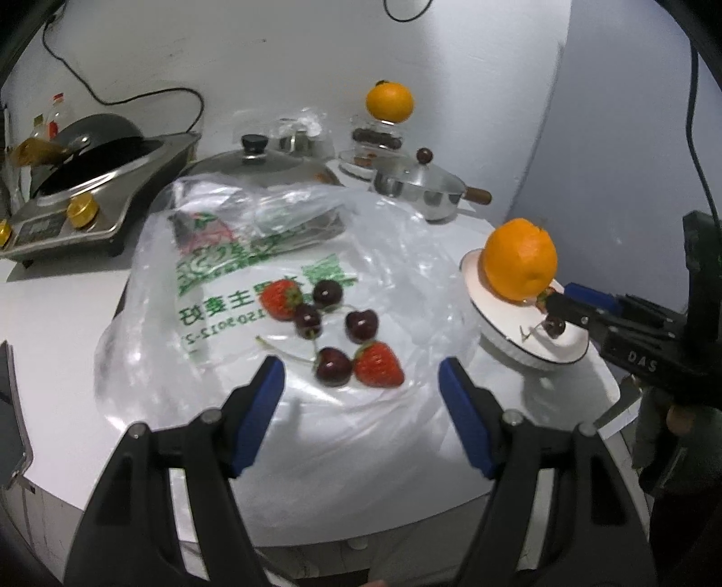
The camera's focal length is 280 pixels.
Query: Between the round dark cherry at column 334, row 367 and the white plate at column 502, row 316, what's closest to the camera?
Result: The round dark cherry is the nearer one.
